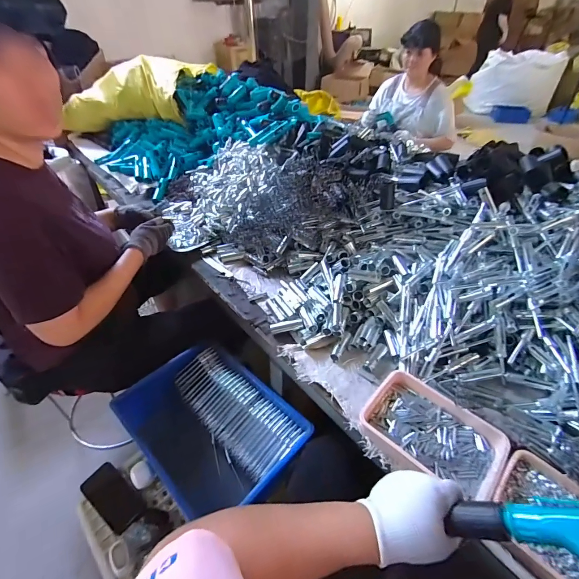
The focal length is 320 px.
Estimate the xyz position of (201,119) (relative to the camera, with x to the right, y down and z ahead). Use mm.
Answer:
(-365, -705, 1331)

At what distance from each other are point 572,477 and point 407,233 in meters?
0.54

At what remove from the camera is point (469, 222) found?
730 mm

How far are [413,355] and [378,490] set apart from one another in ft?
1.01

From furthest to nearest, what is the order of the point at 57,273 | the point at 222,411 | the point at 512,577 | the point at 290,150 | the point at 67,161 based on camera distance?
the point at 67,161 > the point at 290,150 > the point at 222,411 > the point at 57,273 > the point at 512,577

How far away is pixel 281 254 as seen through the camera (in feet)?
2.85

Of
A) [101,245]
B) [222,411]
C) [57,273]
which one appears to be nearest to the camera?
[57,273]

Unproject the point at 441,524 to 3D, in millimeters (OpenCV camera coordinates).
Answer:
(161, 249, 339)

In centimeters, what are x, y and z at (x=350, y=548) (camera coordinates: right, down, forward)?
(6.4, 26.9, 33.2)

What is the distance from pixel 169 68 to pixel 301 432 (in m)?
1.55

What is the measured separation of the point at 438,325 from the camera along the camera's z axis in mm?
644

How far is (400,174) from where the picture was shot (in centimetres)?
84.1

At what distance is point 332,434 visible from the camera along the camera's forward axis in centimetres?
69.9

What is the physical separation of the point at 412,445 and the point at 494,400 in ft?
0.62

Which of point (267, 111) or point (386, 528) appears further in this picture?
point (267, 111)

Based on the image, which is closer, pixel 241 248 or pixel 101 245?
pixel 101 245

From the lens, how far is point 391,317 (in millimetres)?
687

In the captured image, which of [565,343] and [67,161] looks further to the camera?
[67,161]

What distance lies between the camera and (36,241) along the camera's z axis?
0.60 metres

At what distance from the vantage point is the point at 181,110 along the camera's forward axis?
1269 millimetres

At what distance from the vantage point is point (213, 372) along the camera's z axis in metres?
0.88

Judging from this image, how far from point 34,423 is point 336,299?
44.22 inches

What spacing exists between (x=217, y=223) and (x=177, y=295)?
0.59m
